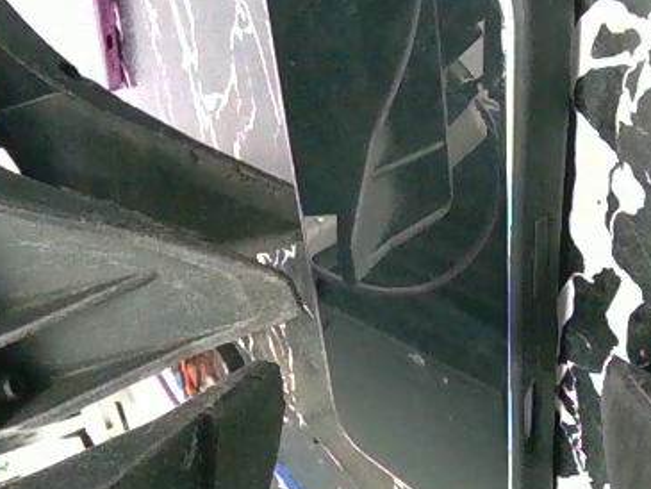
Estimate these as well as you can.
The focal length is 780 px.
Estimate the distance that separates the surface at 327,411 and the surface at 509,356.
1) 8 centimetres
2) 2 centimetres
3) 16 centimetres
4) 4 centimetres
3) 16 centimetres
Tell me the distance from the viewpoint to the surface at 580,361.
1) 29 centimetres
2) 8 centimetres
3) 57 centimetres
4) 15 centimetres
4) 15 centimetres
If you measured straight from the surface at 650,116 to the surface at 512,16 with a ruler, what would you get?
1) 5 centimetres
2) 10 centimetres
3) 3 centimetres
3) 3 centimetres
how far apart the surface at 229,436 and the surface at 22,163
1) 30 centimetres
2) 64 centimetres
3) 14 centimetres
3) 14 centimetres
